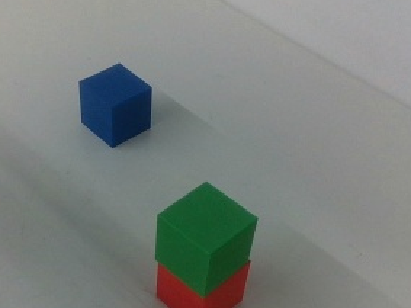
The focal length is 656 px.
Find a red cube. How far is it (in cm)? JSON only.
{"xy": [199, 302], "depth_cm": 48.8}
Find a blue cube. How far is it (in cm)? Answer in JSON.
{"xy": [115, 103], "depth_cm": 61.8}
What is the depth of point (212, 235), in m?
0.448
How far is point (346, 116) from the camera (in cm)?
70.5
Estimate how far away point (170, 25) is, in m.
0.796
